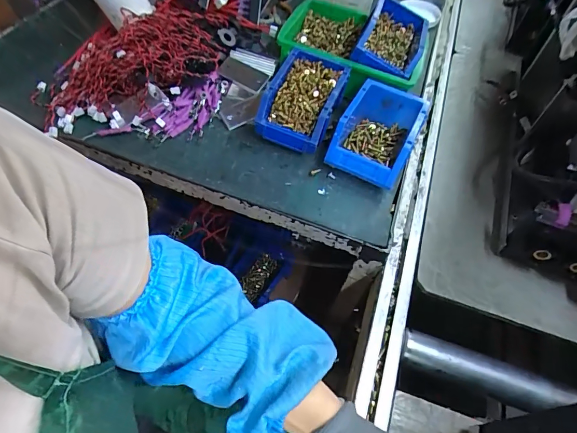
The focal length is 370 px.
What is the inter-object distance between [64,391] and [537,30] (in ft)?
3.299

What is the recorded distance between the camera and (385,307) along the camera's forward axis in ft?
1.581

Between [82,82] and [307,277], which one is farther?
[307,277]

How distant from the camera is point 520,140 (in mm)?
640

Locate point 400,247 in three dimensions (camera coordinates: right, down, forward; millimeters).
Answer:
(161, 44, 535)

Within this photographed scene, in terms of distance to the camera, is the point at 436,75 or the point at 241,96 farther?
the point at 436,75

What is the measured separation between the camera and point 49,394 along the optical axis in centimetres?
19.8

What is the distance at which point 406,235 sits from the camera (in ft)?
1.801

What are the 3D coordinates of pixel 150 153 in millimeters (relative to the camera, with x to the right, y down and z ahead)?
(-206, -94, 553)

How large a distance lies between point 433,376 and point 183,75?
568mm

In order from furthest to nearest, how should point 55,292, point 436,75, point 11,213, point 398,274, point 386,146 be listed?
point 436,75
point 386,146
point 398,274
point 55,292
point 11,213

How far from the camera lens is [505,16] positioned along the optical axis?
101.5 centimetres

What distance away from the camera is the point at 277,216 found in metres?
0.525

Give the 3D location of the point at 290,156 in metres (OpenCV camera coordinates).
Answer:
(0.004, -0.094, 0.579)

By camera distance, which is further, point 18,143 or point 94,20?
point 94,20

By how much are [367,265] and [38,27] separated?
0.748 metres

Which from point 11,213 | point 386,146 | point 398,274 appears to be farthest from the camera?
point 386,146

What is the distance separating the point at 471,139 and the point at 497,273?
0.974ft

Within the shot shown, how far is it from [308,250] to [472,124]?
45.8 cm

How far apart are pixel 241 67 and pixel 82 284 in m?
0.523

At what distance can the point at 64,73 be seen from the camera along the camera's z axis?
630 millimetres

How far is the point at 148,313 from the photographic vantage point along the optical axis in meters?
0.295

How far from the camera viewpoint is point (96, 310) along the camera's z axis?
0.846 feet
